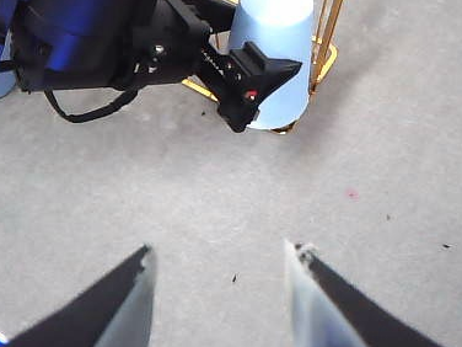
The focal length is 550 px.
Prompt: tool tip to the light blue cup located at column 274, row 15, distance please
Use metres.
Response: About 0.291 m.

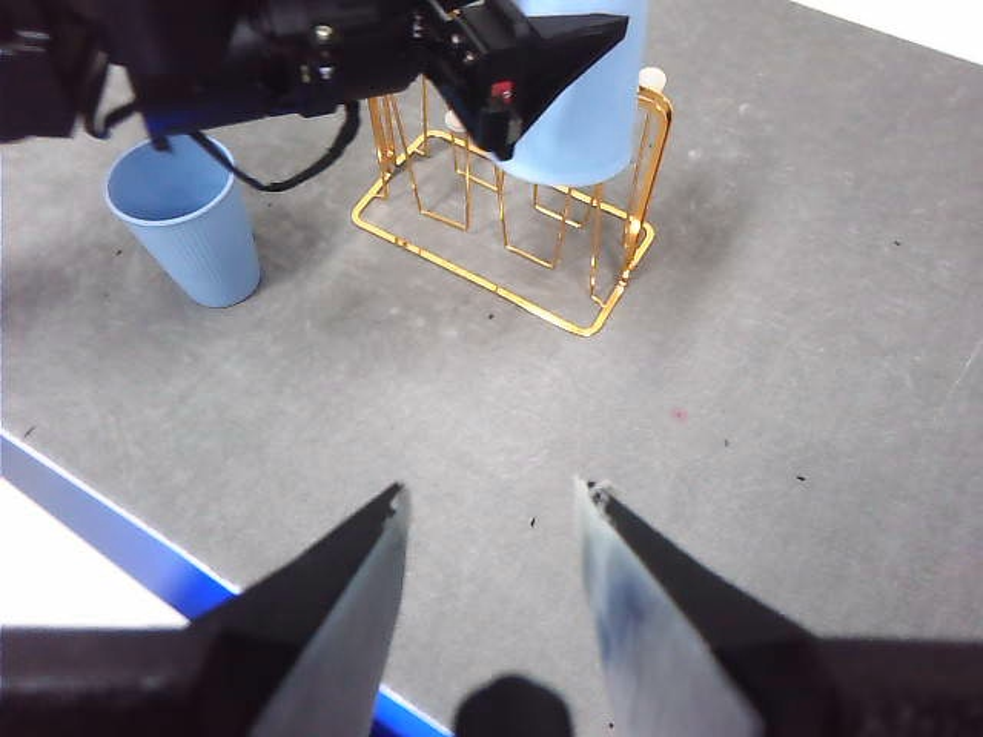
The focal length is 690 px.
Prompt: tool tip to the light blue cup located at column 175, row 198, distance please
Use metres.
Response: About 0.449 m.

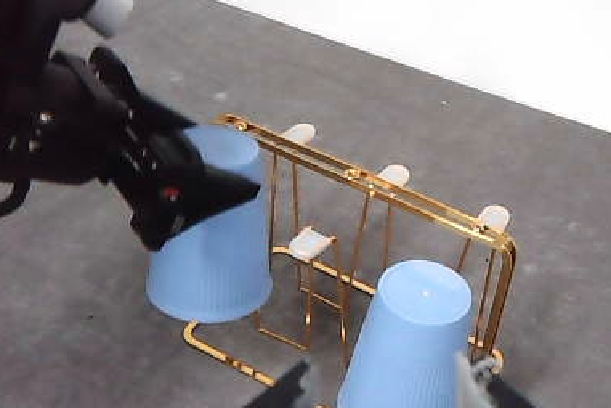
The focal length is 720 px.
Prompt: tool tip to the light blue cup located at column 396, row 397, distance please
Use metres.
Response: About 0.302 m.

